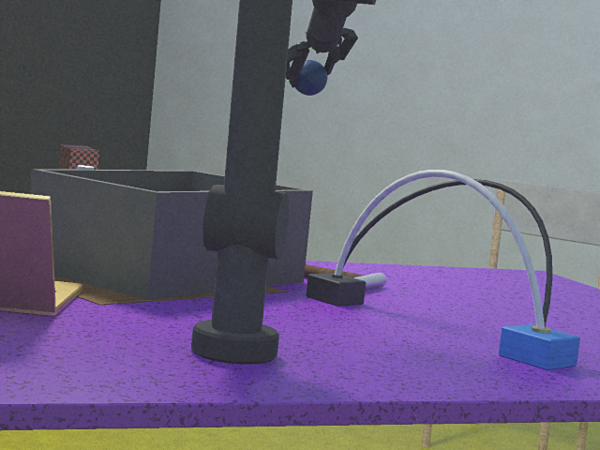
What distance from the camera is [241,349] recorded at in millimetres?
1481

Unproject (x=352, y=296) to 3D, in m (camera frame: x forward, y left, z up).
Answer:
(1.973, -0.088, -0.121)

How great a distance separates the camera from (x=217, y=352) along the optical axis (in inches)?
58.43

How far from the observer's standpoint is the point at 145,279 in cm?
183.5

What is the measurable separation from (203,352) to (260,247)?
15.3cm

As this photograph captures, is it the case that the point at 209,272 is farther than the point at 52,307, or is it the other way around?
the point at 209,272

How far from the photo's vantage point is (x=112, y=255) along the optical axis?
6.168 ft

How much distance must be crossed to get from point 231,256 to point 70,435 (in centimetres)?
214.3

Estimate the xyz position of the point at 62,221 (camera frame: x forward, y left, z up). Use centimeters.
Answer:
(195.1, 39.6, 0.5)

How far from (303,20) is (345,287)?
399.2cm

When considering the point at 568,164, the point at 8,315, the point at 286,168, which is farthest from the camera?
the point at 286,168

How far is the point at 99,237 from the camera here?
1896 mm

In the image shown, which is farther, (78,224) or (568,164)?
(568,164)

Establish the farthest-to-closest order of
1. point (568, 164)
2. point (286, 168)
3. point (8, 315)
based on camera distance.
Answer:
point (286, 168) → point (568, 164) → point (8, 315)

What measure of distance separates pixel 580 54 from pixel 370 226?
3.35 m

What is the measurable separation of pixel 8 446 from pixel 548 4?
121.05 inches

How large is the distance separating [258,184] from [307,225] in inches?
25.85

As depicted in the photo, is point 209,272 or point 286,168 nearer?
point 209,272

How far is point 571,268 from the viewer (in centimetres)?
512.3

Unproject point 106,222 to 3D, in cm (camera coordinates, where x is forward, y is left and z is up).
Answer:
(188.6, 31.1, 0.4)

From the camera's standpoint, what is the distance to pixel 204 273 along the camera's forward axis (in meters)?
1.93

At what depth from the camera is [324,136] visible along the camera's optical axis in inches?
226.61

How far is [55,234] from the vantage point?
196.2 cm
